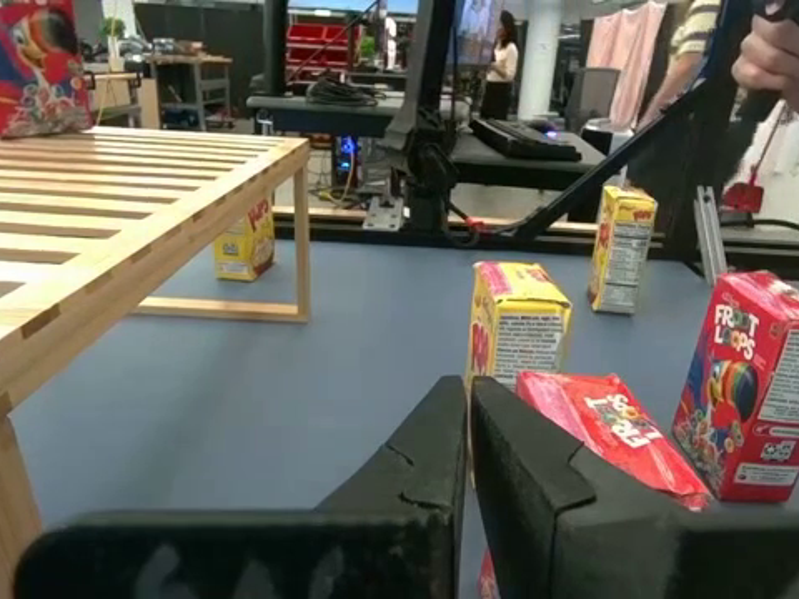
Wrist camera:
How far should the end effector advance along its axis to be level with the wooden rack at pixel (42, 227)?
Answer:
I'd say 10 centimeters.
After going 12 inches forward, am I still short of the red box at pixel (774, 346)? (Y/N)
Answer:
N
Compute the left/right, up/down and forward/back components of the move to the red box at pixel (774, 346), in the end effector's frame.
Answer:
Move the gripper 18 centimeters right, 6 centimeters down and 17 centimeters forward.
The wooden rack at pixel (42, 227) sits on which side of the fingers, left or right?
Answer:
Going by the photo, left.
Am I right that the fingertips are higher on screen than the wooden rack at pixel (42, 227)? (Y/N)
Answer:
N.
